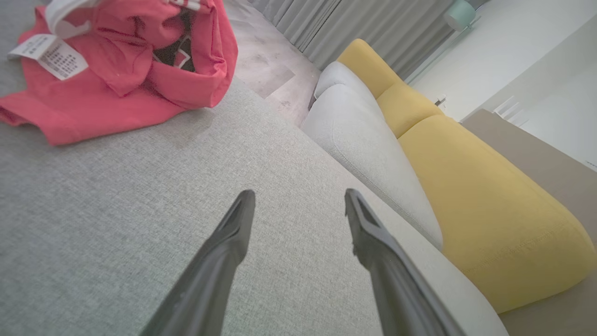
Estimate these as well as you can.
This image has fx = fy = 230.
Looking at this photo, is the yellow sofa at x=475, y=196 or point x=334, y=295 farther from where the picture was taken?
the yellow sofa at x=475, y=196
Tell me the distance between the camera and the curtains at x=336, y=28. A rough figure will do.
3091 millimetres
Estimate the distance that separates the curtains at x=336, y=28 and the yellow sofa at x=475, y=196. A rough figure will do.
3104 millimetres
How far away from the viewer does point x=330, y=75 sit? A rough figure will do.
1818 millimetres
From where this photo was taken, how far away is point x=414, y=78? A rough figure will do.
3017 millimetres
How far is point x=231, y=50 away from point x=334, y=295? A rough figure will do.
252 millimetres
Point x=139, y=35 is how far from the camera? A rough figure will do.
167 millimetres
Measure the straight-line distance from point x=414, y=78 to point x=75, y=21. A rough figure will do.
3558 millimetres
